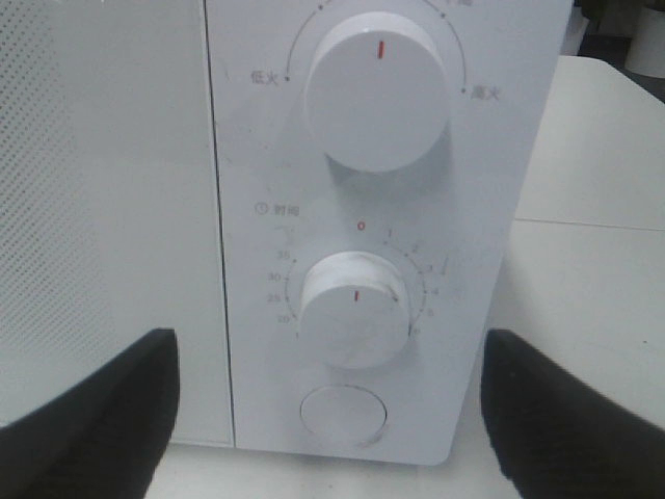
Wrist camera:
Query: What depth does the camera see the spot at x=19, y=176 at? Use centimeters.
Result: Approx. 16.8cm
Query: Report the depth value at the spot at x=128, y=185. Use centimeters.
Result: Approx. 16.7cm
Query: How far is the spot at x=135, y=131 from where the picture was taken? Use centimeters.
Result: Approx. 15.7cm
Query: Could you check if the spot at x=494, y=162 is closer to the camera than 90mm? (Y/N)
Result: N
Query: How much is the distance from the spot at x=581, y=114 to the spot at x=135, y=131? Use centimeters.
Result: Approx. 71.2cm
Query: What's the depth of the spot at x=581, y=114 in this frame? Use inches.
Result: Approx. 28.7in
